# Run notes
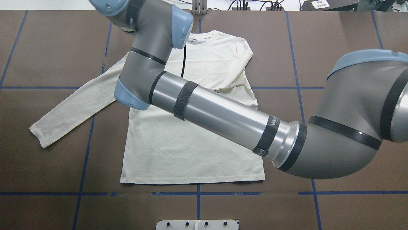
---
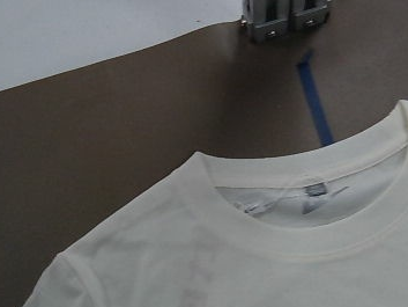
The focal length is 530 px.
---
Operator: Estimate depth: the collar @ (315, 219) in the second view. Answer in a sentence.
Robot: It's roughly 39.9 cm from the lens.
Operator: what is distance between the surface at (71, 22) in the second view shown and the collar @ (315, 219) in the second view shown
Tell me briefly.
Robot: Roughly 39.4 cm.
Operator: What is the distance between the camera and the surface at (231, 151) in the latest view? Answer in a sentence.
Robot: It's roughly 43.1 cm from the lens.
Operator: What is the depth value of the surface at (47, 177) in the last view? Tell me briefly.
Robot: About 44.1 cm.
